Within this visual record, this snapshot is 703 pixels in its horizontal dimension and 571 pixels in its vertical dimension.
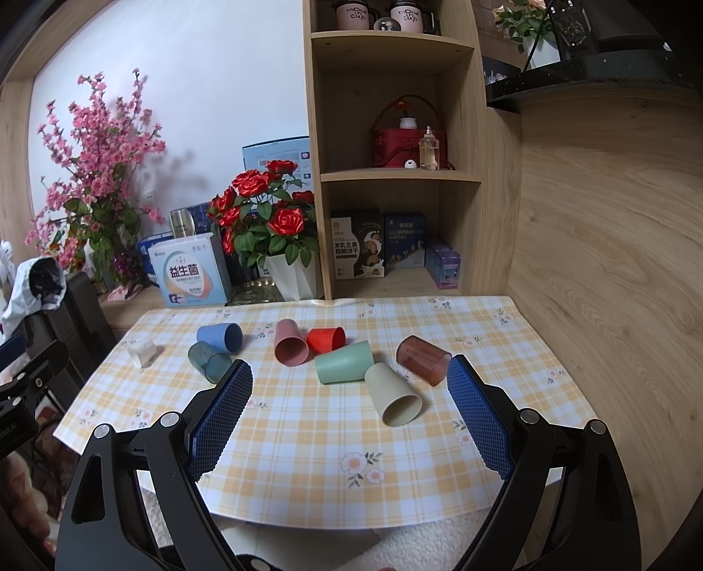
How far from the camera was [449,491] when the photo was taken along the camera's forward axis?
0.951 feet

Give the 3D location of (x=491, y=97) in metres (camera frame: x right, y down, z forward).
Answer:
(0.356, -0.481, 0.470)

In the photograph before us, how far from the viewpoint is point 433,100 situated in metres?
0.77

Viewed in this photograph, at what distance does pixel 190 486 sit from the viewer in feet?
0.15

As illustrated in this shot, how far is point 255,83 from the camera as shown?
0.76m

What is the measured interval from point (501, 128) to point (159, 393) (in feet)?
3.44

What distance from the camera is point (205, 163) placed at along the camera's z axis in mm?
906

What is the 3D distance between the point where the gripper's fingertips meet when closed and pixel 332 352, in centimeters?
38.6

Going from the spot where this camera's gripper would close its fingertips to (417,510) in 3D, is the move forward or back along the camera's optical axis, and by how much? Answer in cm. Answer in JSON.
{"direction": "forward", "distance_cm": 14.2}

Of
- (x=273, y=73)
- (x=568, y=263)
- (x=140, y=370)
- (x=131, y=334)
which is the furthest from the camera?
(x=273, y=73)

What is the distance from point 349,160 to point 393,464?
3.027 ft

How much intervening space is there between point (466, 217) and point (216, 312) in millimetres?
809

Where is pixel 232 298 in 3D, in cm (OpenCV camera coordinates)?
(-40.0, 2.0, 89.5)

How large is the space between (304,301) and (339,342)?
0.805 feet

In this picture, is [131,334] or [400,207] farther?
[400,207]

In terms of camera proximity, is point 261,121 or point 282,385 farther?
point 261,121

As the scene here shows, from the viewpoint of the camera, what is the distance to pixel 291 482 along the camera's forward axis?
0.32m

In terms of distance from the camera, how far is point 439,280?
0.85 meters

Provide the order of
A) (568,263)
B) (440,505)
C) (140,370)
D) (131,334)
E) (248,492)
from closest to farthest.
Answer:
(440,505), (248,492), (568,263), (140,370), (131,334)

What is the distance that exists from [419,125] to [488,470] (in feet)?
3.18

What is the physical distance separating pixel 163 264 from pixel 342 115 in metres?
0.82

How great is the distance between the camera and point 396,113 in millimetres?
768

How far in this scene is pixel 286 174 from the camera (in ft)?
2.13

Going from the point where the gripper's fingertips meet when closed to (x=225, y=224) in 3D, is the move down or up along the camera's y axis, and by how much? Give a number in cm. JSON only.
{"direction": "up", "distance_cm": 20.0}

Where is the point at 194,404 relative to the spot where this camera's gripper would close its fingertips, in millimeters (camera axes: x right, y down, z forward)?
(-52, 1, -54)

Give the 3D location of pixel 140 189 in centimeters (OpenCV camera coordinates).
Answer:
(-96.3, -48.2, 93.0)

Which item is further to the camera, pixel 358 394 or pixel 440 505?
pixel 358 394
